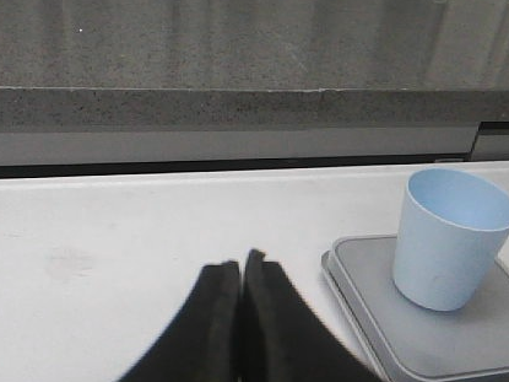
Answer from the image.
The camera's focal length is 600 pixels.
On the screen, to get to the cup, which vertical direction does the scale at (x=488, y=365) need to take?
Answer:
Up
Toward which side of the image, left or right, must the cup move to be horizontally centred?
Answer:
Left
